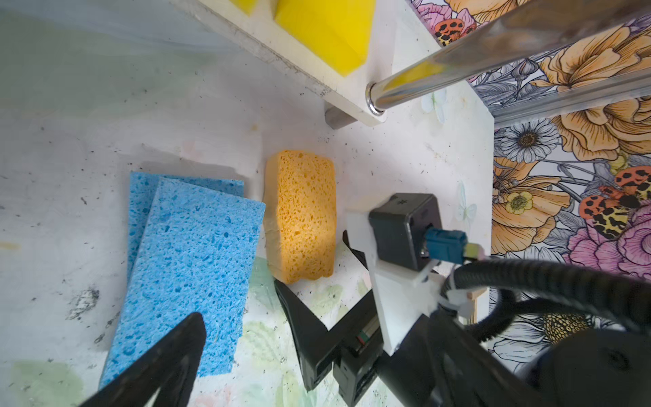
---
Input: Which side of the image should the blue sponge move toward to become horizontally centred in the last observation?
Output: right
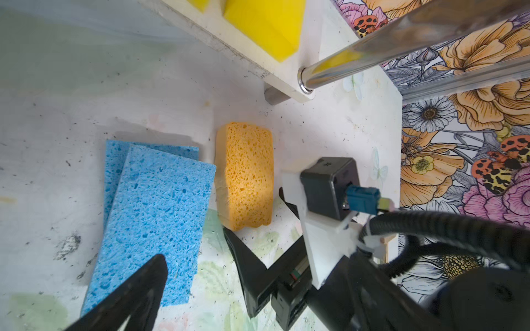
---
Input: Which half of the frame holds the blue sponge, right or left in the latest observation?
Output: left
